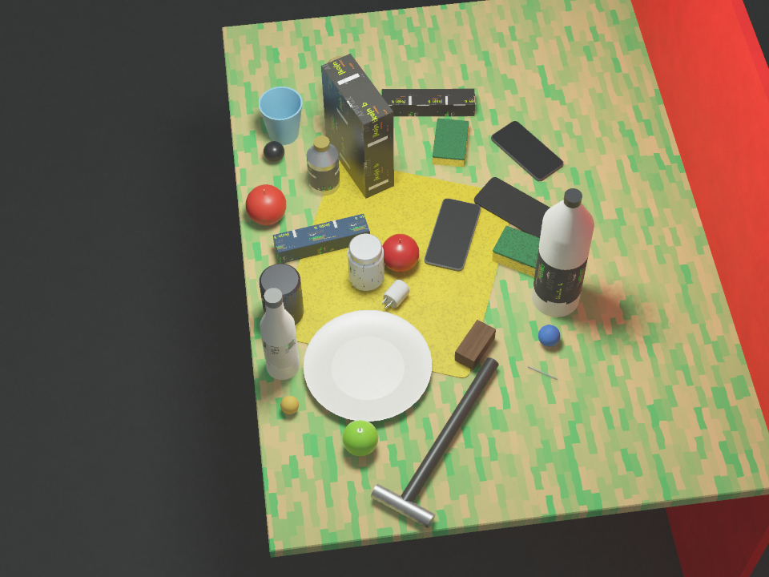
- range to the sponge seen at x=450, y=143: 271 centimetres.
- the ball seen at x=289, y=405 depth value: 239 centimetres.
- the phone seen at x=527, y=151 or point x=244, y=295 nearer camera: The phone seen at x=527, y=151.
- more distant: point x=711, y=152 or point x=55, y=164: Point x=55, y=164.
